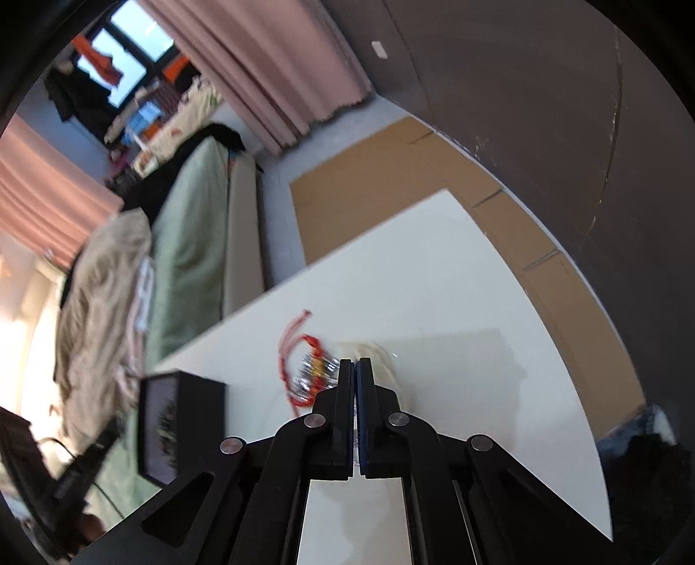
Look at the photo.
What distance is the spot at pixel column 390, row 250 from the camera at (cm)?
~20.6 cm
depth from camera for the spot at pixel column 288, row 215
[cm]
~107.7 cm
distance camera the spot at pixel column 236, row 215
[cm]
~82.2 cm
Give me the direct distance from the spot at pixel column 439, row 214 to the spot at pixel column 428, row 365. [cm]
~11.6 cm
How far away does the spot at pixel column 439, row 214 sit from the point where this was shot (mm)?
~196 mm
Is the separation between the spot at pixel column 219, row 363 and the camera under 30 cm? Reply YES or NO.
YES
